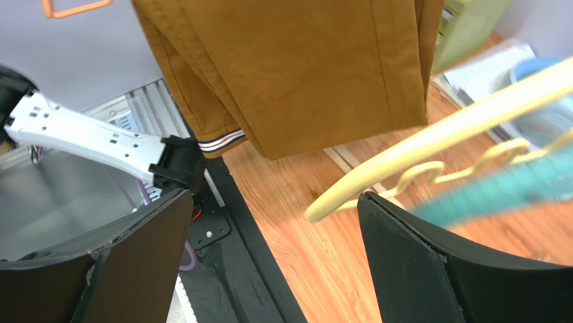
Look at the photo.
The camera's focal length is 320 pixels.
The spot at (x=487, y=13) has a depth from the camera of 62.7 centimeters.
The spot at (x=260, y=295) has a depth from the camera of 49.9 centimeters.
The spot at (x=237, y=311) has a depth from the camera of 48.8 centimeters.
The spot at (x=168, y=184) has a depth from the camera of 45.7 centimeters.
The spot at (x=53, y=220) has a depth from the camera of 56.8 centimeters.
